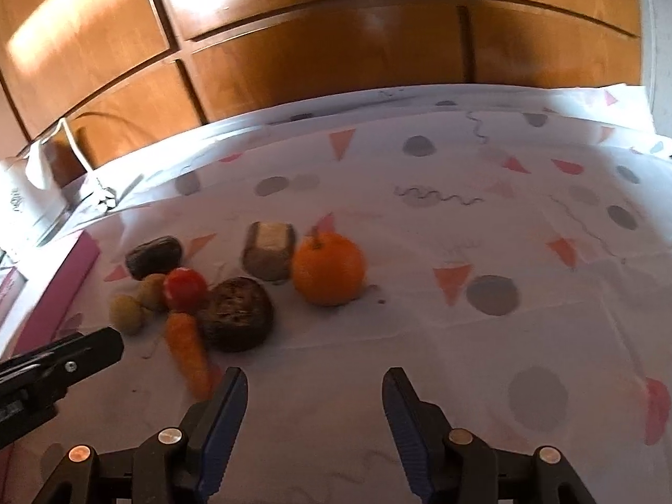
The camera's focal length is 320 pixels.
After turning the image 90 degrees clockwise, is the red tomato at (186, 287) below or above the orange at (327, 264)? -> Above.
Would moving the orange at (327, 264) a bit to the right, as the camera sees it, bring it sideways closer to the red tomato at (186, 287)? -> No.
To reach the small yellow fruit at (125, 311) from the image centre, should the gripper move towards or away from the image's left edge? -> Towards.
